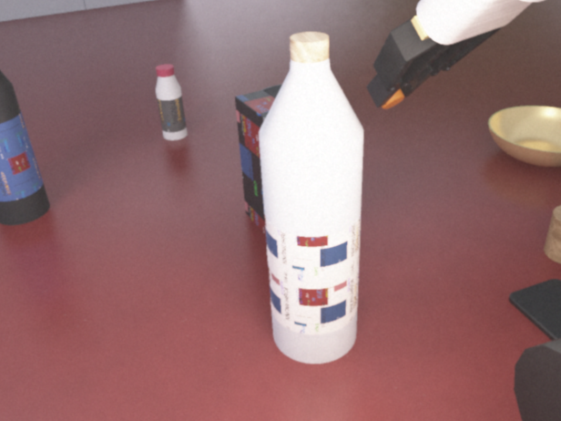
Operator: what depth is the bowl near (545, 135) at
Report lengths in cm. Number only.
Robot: 94.8
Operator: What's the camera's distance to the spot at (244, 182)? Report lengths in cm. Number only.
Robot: 76.9
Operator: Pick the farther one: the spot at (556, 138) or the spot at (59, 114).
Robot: spot at (59, 114)
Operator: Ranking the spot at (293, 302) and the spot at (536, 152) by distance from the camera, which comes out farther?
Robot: spot at (536, 152)
